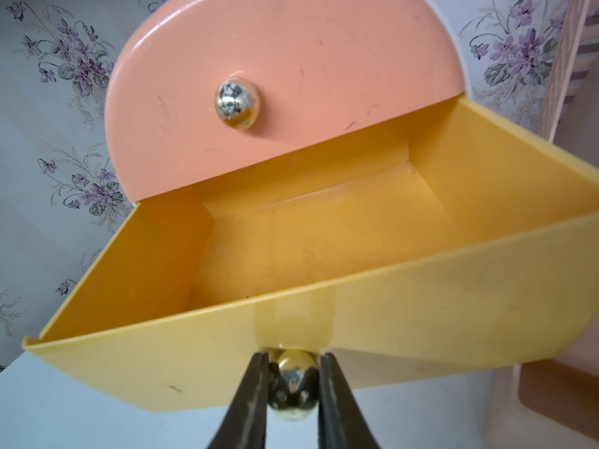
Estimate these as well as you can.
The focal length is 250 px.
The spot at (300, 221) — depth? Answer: 20.5 cm.
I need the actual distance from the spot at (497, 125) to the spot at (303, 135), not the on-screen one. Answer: 8.3 cm.
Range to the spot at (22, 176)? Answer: 37.8 cm.
